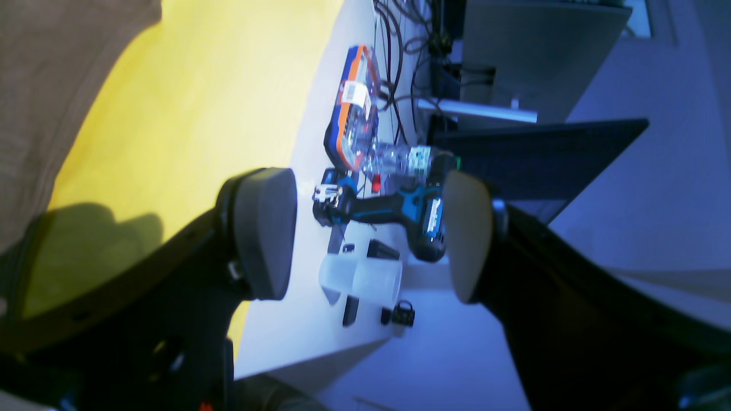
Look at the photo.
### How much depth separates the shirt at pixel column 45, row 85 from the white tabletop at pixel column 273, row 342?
30.3 centimetres

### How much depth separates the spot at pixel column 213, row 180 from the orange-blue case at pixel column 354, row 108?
23.0 centimetres

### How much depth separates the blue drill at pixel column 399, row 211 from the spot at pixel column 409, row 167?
22.5 centimetres

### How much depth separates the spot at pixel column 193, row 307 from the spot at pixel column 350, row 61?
44.4 centimetres

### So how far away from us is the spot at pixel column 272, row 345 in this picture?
46.3 centimetres

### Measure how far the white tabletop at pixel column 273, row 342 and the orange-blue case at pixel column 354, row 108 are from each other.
38.7 centimetres

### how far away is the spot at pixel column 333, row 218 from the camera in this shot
53.3 centimetres

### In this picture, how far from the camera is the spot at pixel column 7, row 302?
16.5 centimetres

